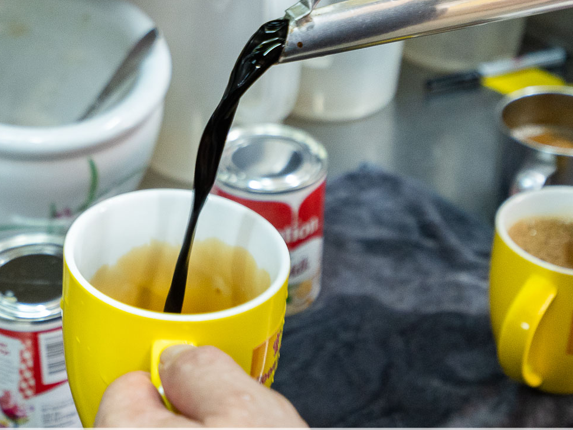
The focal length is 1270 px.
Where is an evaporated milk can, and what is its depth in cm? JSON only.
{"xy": [20, 332], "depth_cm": 71.7}
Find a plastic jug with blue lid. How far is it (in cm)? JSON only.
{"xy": [216, 0], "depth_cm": 93.0}
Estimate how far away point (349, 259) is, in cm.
92.5
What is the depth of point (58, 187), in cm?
81.8
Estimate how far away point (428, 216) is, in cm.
95.2
